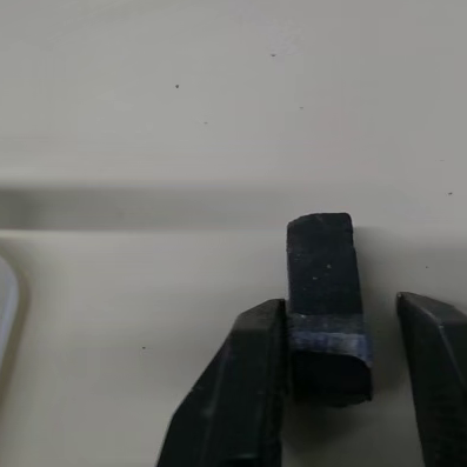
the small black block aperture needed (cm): 1.4
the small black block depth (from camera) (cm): 9.4
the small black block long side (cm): 4.0
